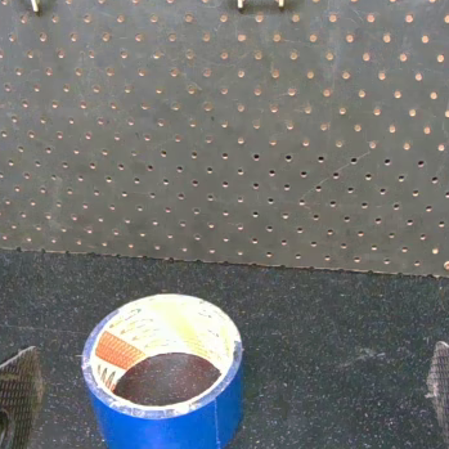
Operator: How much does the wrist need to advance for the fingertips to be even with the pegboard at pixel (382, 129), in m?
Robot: Roughly 0.239 m.
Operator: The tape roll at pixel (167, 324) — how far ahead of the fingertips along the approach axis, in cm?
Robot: Something like 14.3 cm.
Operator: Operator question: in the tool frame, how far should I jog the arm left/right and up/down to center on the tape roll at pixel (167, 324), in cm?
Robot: The alignment correction needed for the tape roll at pixel (167, 324) in the gripper's own frame is 4.9 cm to the left and 12.2 cm down.
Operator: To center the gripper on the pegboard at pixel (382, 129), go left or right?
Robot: I'm going with right.
